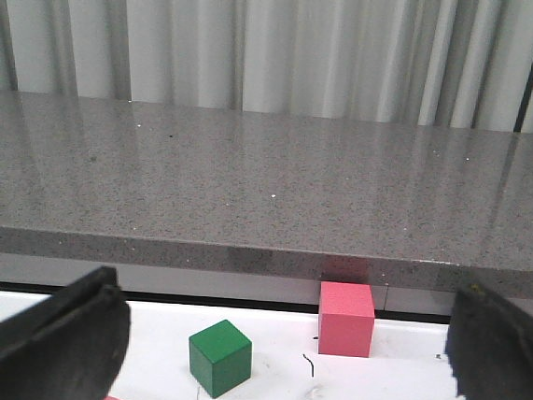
Give me the depth of the pink cube near 345,319. Measure in cm. Reply in plain English.
The depth of the pink cube near 345,319 is 50.8 cm.
what is distance of the green cube near 219,356 to the camera
Measure in cm. Reply in plain English.
The picture puts the green cube near 219,356 at a depth of 45.5 cm.
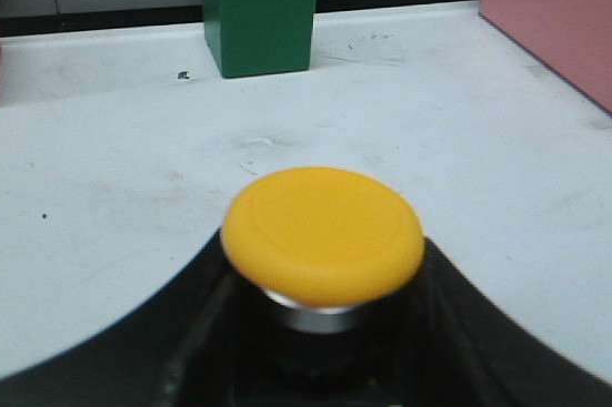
Give me the depth of the round yellow cap near 321,233. Measure in cm. Reply in plain English.
The depth of the round yellow cap near 321,233 is 10.2 cm.
